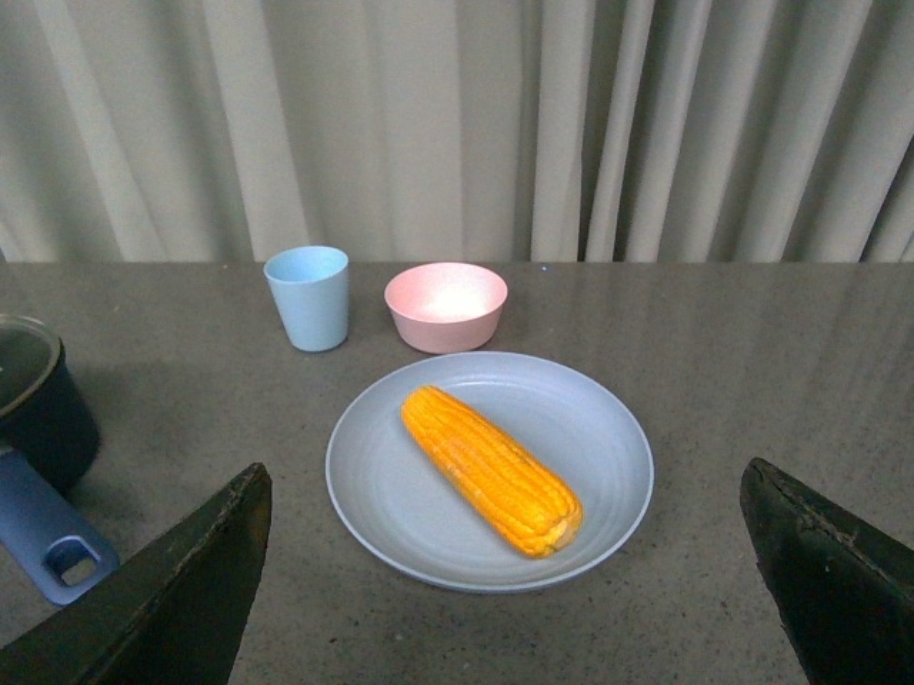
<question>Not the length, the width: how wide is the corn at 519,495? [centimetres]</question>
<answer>Probably around 4.8 cm.</answer>
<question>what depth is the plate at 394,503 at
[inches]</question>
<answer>Roughly 15.1 in from the viewpoint.</answer>
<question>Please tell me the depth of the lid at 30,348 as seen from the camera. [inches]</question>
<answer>Somewhere near 16.9 in.</answer>
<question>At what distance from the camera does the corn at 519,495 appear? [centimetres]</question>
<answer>33.8 cm.</answer>
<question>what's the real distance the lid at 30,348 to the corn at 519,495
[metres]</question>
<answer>0.382 m</answer>
